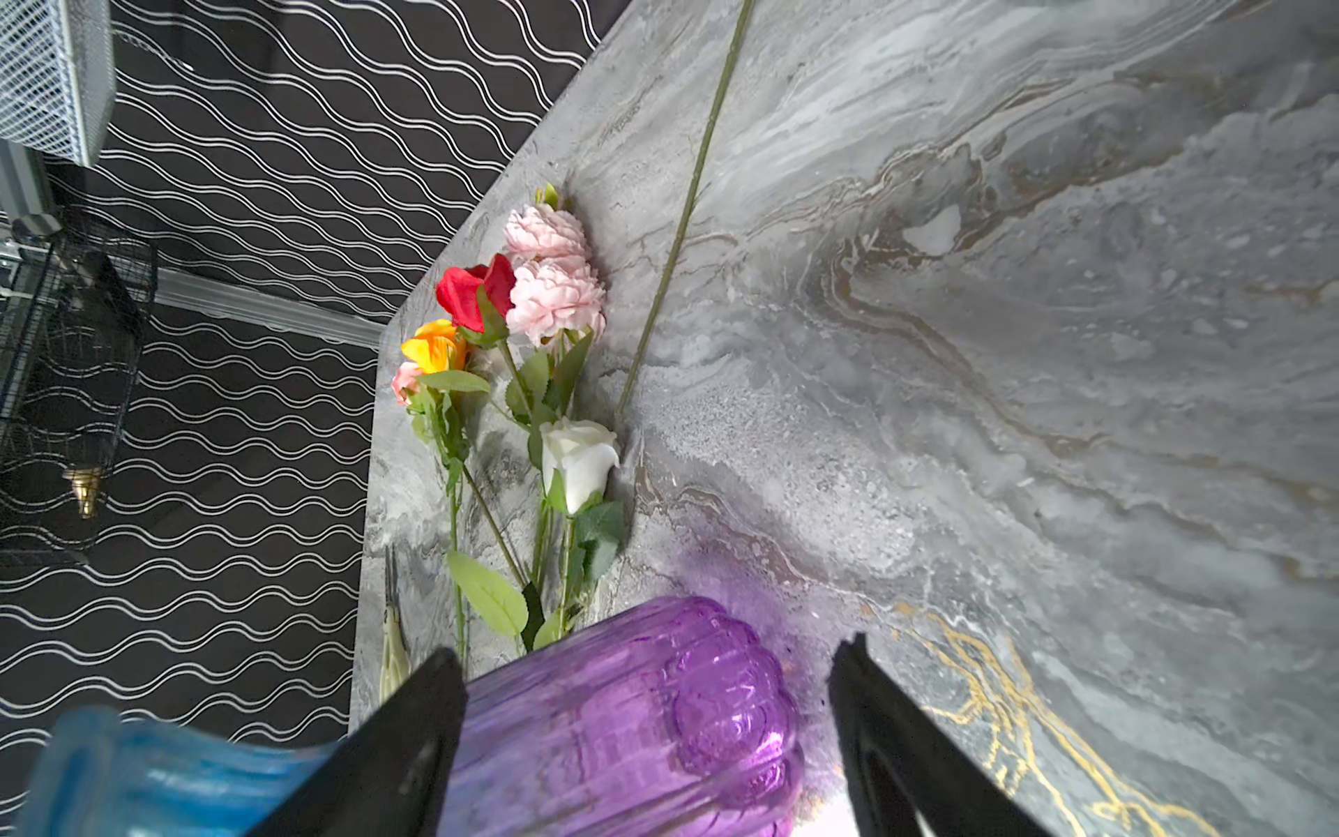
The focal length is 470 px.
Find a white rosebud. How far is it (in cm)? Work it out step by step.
Location: (579, 443)
Opposite edges: (542, 466), (617, 462)
Span in the image = sqrt((617 - 542)**2 + (466 - 462)**2) = 75 px
Real span ~ 4.8 cm
Distance = focal length * real span / span in the image = 470 * 4.8 / 75 = 30.1 cm
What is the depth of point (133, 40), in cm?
42.9
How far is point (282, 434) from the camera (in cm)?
74.8
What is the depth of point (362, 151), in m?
0.548
